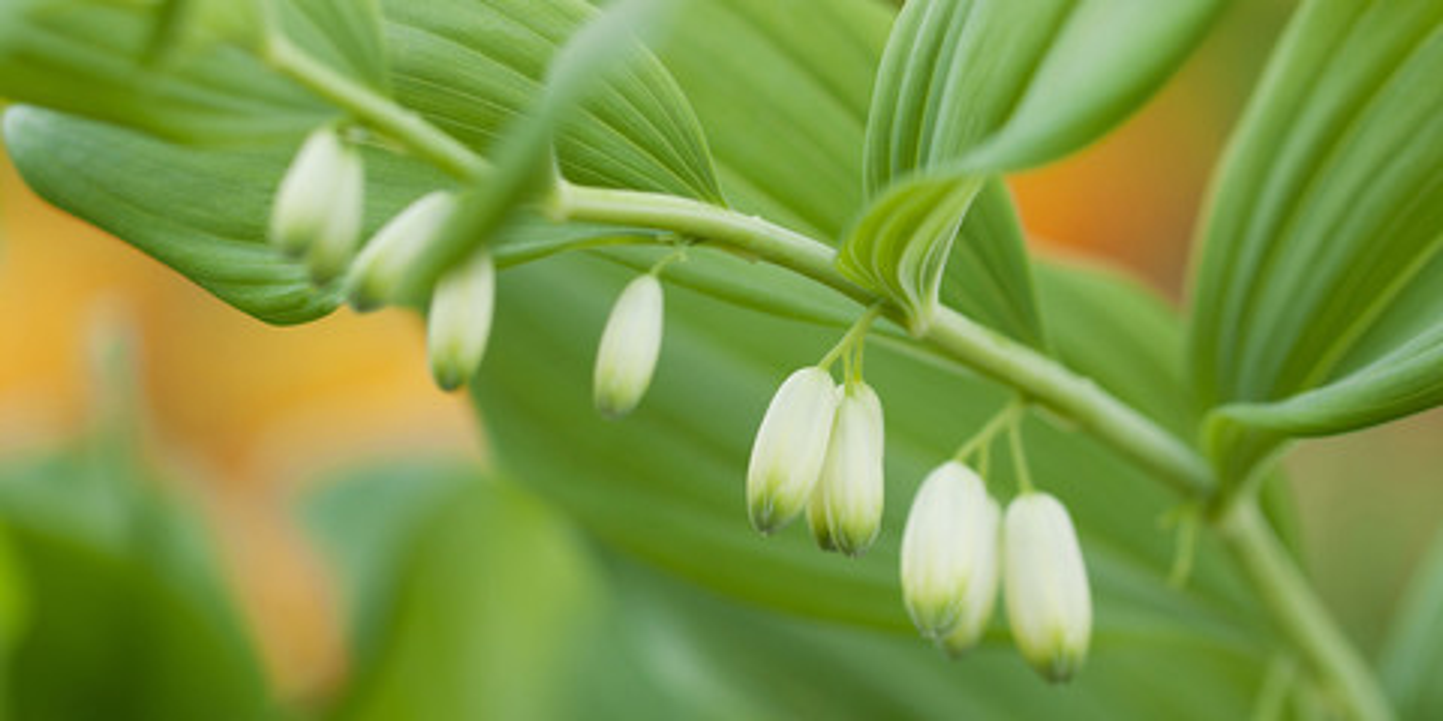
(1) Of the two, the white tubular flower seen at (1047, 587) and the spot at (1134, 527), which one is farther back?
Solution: The spot at (1134, 527) is the more distant one.
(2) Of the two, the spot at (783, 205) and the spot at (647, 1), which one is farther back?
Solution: The spot at (783, 205) is the more distant one.
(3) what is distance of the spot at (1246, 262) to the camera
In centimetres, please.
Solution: Maybe 27.9 cm.
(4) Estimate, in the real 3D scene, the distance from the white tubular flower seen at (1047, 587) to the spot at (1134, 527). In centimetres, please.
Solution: Around 8.8 cm, point to point.
